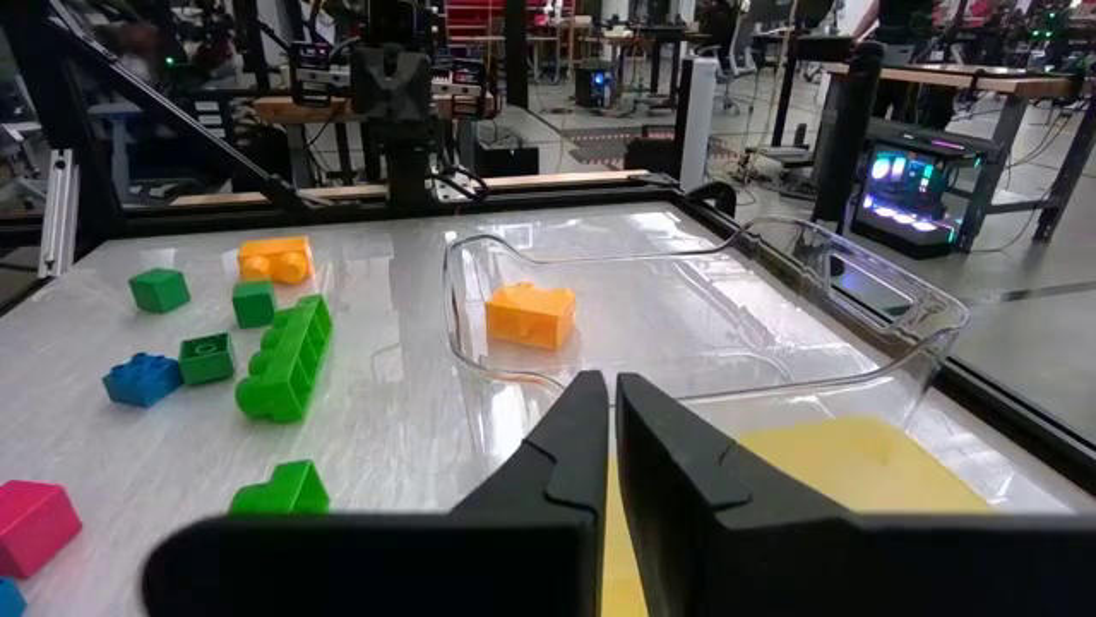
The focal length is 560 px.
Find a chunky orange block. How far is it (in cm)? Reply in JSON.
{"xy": [531, 311], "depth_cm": 43.7}
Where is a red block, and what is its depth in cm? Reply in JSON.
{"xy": [40, 523], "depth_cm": 26.4}
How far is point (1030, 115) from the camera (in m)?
3.465
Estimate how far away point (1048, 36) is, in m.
3.064
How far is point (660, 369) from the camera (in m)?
0.416
